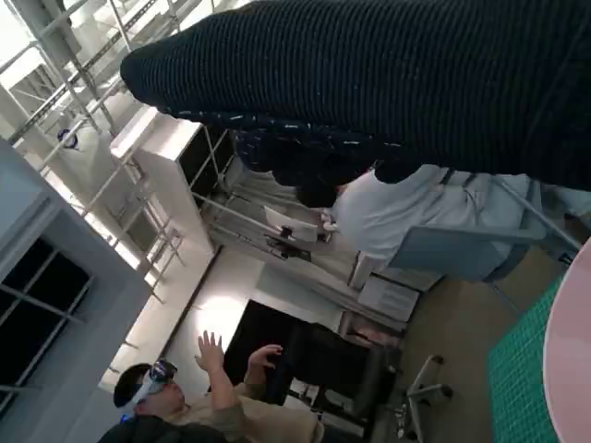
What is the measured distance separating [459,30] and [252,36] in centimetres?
3.8

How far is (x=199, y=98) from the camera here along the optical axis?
8.2 centimetres

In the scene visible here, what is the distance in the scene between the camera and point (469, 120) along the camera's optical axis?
6.5 centimetres

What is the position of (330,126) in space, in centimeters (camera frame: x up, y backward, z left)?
(1.9, -7.5, -0.7)

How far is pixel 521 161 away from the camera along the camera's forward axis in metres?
0.066

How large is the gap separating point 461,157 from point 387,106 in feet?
0.055

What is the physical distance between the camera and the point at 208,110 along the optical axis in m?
0.083

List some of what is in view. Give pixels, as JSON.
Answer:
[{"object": "person", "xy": [185, 406]}]

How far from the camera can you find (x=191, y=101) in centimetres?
8.3

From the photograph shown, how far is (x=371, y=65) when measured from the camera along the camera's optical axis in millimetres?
68

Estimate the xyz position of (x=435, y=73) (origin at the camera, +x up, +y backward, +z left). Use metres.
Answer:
(0.026, -0.064, -0.025)

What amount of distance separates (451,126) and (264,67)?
38 millimetres

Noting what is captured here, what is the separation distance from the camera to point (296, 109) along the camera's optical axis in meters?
0.075

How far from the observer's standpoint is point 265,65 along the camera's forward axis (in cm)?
7.4

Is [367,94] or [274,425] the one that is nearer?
[367,94]

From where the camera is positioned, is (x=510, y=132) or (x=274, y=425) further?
(x=274, y=425)
